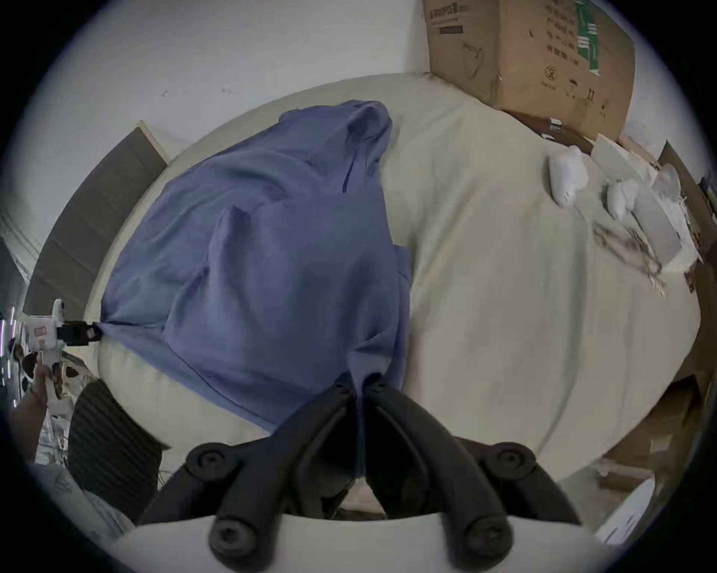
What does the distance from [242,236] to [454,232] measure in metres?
0.207

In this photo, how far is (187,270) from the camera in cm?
21.3

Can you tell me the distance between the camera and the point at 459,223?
6.36 inches

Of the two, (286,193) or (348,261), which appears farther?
(286,193)

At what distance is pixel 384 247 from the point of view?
6.38 inches

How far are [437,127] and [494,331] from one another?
1.001 feet

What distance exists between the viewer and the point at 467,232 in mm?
156

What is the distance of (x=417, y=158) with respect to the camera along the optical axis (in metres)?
0.215

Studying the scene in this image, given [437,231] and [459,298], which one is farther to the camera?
[437,231]

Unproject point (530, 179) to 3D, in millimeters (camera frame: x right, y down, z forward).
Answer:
(203, -126, 174)

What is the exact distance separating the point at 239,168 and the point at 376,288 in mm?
284

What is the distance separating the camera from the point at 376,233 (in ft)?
0.561

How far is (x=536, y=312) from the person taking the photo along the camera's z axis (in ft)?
0.380

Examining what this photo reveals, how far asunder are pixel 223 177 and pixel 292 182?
0.153m

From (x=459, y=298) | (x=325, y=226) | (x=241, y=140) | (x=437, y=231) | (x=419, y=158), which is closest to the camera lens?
(x=459, y=298)

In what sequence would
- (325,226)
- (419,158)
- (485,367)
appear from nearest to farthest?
(485,367) < (325,226) < (419,158)

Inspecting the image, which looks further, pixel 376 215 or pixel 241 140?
pixel 241 140

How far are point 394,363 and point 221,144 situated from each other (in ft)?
2.443

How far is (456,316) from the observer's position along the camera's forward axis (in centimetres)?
12.9

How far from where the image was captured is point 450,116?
271mm

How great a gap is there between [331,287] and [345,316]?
2.6 centimetres

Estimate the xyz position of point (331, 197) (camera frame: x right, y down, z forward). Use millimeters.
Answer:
(-27, -90, 201)

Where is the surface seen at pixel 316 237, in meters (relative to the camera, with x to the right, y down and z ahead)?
(-0.038, -0.044, 0.182)
